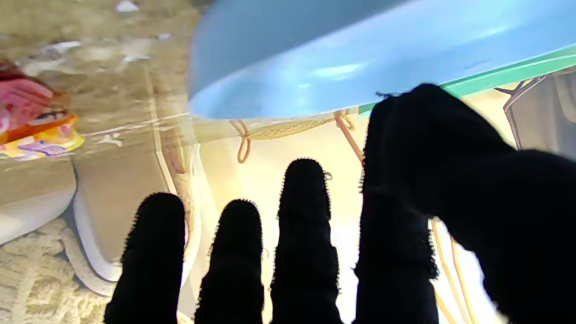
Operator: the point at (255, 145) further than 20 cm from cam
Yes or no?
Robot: Yes
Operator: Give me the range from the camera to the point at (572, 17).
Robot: 14.4 cm
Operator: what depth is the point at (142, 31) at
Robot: 9.8 cm
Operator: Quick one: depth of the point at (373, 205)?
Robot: 12.1 cm
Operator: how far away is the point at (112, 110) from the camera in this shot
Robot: 17.2 cm
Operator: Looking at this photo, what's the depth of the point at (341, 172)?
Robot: 50.3 cm
